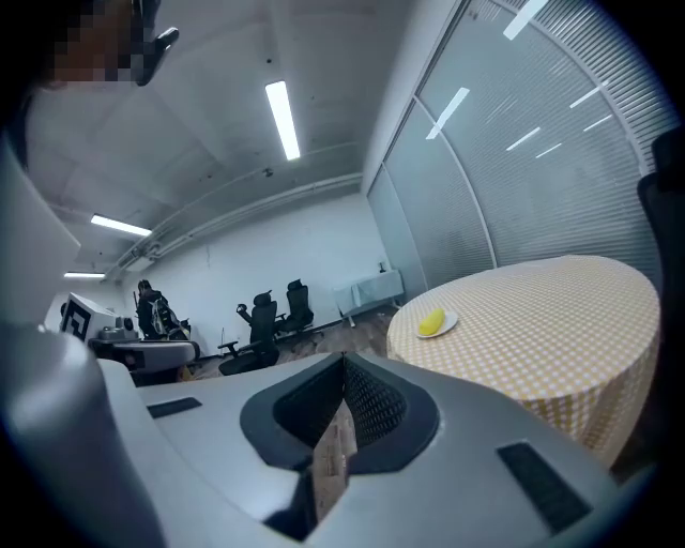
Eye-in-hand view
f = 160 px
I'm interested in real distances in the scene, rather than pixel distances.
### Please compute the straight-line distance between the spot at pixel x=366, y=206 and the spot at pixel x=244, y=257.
roughly 280.5 centimeters

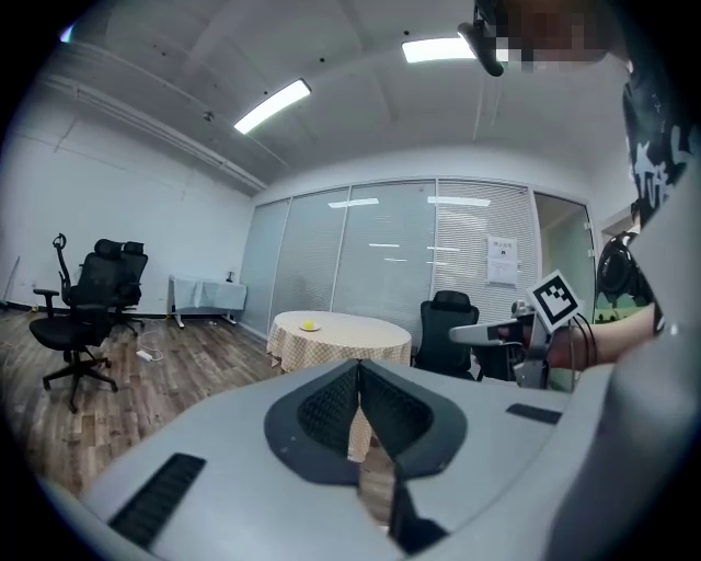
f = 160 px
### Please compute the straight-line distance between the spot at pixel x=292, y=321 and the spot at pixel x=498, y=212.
roughly 217.6 centimeters

